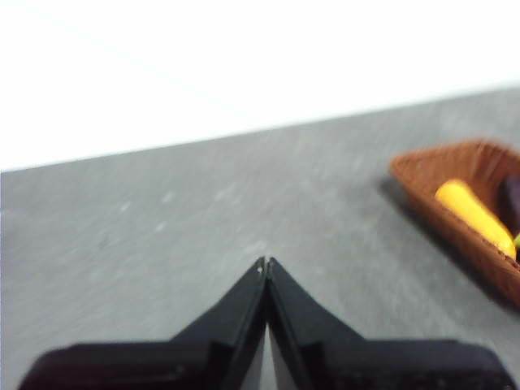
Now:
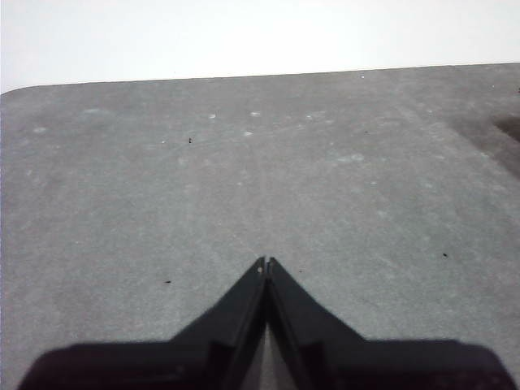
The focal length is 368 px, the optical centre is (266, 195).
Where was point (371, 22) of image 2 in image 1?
[267, 91]
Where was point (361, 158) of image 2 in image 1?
[263, 244]
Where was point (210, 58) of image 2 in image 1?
[118, 136]
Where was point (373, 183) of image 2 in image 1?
hidden
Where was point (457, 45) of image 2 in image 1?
[345, 102]
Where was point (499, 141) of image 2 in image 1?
[376, 209]
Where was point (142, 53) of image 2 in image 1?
[46, 139]
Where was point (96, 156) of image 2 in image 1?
[6, 277]
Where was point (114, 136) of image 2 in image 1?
[23, 248]
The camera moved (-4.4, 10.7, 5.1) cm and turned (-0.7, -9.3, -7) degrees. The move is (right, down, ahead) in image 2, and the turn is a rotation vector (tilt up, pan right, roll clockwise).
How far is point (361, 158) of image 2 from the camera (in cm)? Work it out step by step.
Match in image 1: (263, 244)
Lens distortion: small
Without the rotation = (263, 244) rotated by (0.7, 9.3, 7) degrees = (317, 243)
Disparity in y = 243 − 158 = 85 px
Pixels from centre = 243 − 195 = 48 px
Depth = (focal length × move down − pixels from centre × move ahead) ÷ disparity = (368 × 10.7 − 48 × 5.1) ÷ 85 = (3937.6 − 244.8) ÷ 85 = 3692.8 ÷ 85 = 43.4 cm
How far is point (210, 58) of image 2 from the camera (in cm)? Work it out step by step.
Match in image 1: (118, 136)
Lens distortion: small
Without the rotation = (118, 136) rotated by (0.7, 9.3, 7) degrees = (191, 121)
Disparity in y = 121 − 58 = 63 px
Pixels from centre = 121 − 195 = -74 px
Depth = (focal length × move down − pixels from centre × move ahead) ÷ disparity = (368 × 10.7 − (-74) × 5.1) ÷ 63 = (3937.6 − (-377.4)) ÷ 63 = 4315 ÷ 63 = 68.5 cm
